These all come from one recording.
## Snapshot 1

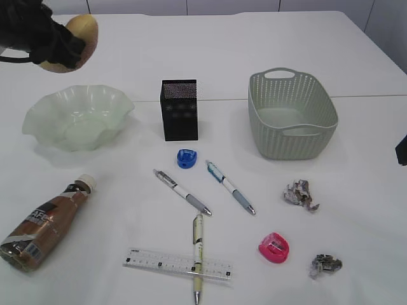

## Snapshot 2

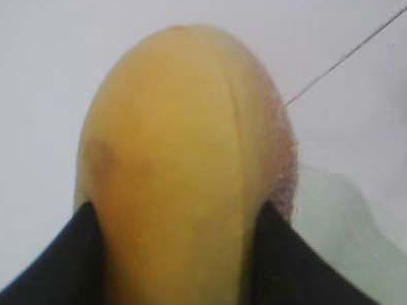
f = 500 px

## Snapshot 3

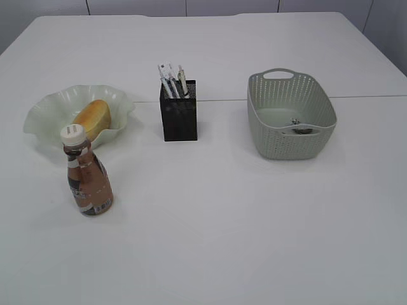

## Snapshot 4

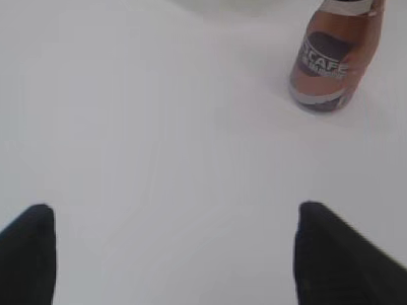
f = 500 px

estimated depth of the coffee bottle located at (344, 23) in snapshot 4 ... 14.5 inches
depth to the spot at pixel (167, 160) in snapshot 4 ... 15.8 inches
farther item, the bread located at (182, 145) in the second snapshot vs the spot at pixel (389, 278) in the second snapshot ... The spot at pixel (389, 278) in the second snapshot
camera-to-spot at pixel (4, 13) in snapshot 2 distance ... 24.1 inches
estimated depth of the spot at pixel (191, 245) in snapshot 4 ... 14.3 inches
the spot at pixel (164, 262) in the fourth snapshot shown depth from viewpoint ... 14.0 inches
